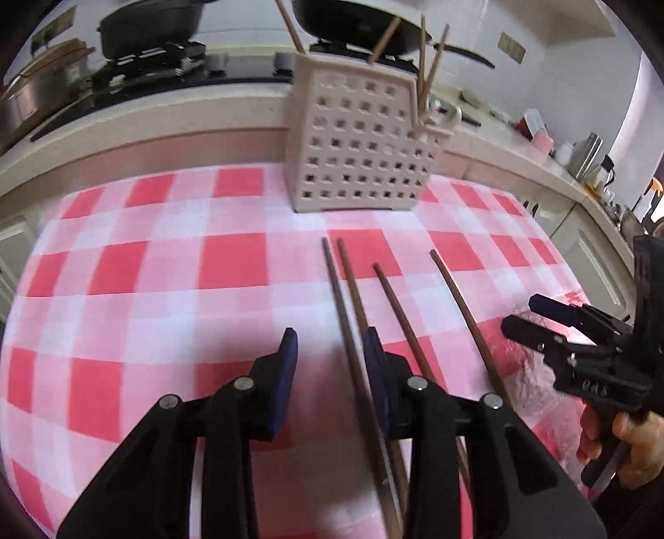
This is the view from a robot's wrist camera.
**From the camera's viewpoint, is the spot at column 261, row 182 closer in than the spot at column 448, row 165? Reply YES or NO.**
YES

**distance from the spot at column 506, row 250 to the spot at column 284, row 79, in cm?**
36.9 cm

**How far from the camera would you say the spot at column 145, row 103 is, in cm?**
18.3 cm

**Say how far the spot at column 145, row 103 is from the spot at column 346, row 221. Measure in cm.**
27.5 cm

**nearer the camera? the spot at column 397, row 327 or the spot at column 506, row 250**
the spot at column 397, row 327

**please estimate depth for the spot at column 346, row 221
Measure in cm.**
25.1 cm

**what is distance of the spot at column 284, row 79 to the camera
Measure in cm.**
25.6 cm

**What's the spatial distance between the spot at column 448, row 165 and the spot at column 397, row 327, in cm?**
30.9 cm

